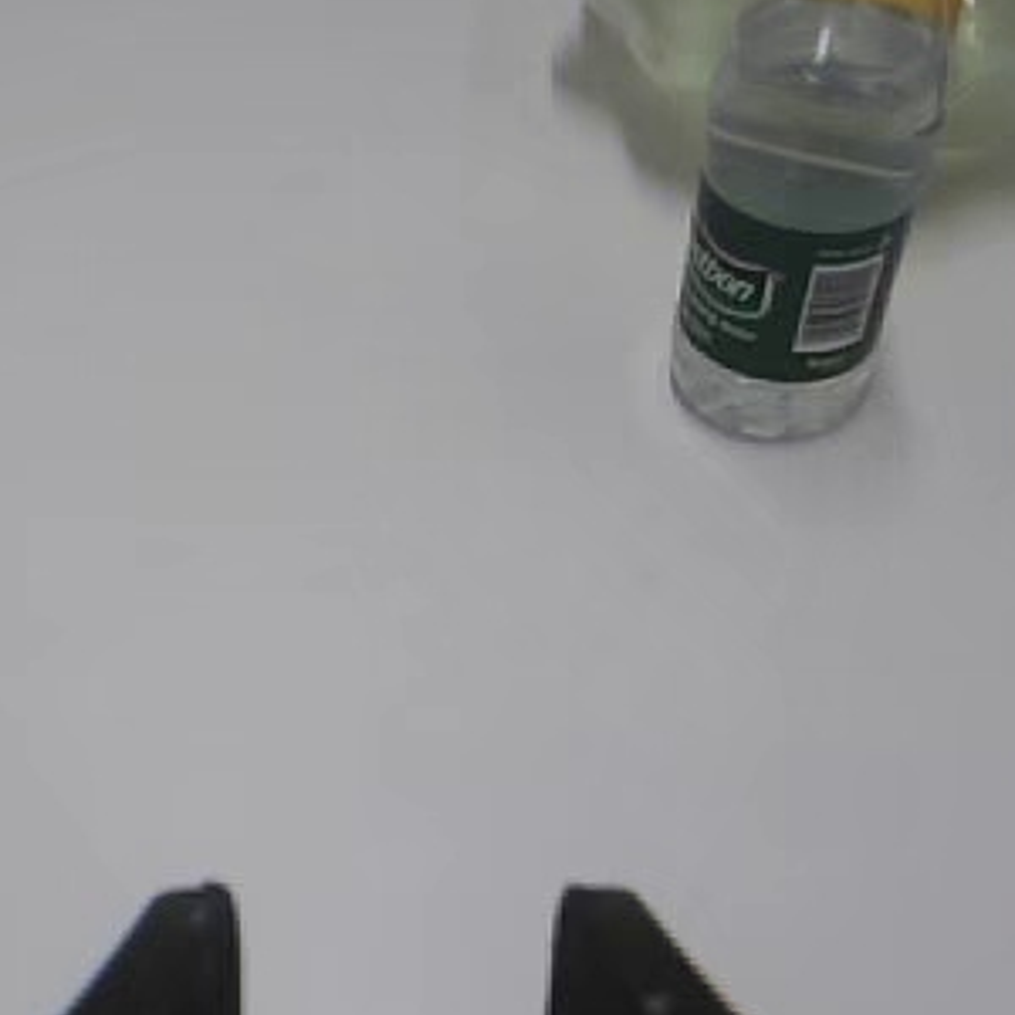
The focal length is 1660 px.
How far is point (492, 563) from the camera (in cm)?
45.7
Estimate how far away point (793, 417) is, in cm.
48.1
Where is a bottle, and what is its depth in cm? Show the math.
Position in the image: (830, 96)
Endpoints: (712, 101), (936, 139)
Apparent size = sqrt((936 - 712)^2 + (139 - 101)^2) = 227 px
Real size: about 5.6 cm
Depth = focal length * real size / apparent size = 1660 * 5.6 / 227 = 41.0 cm
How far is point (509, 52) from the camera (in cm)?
62.5
